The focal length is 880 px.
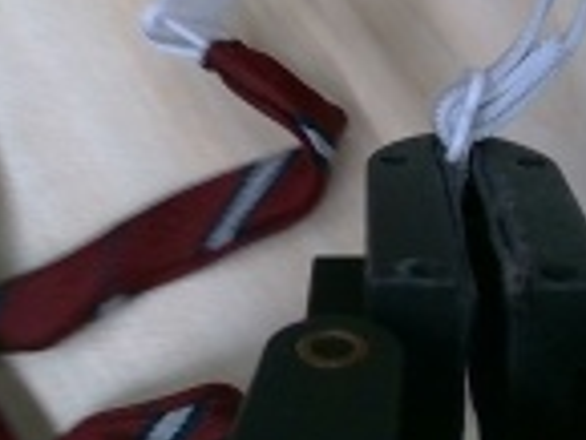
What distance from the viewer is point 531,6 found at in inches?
5.97

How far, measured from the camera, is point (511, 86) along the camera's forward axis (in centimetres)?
12.1

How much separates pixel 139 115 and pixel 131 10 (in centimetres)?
1.9

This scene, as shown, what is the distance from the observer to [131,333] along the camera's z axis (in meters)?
0.162

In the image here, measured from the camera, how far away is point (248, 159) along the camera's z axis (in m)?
0.159

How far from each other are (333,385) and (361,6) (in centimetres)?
10.2

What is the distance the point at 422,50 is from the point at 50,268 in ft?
0.248

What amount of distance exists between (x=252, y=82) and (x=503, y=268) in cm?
7.9

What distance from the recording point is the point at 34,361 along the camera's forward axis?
0.541 feet

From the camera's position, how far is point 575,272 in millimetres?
76

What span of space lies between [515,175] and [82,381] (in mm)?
97

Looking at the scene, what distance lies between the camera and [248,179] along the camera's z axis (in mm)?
156

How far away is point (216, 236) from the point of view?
0.512 feet

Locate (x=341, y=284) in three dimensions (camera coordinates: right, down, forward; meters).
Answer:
(0.005, 0.006, 0.089)

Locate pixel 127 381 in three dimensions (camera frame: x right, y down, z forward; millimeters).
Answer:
(-29, 28, 163)

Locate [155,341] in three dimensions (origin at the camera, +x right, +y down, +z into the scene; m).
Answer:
(-0.024, 0.021, 0.162)

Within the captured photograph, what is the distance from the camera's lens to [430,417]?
0.079 meters

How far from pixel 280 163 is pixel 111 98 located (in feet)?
0.111
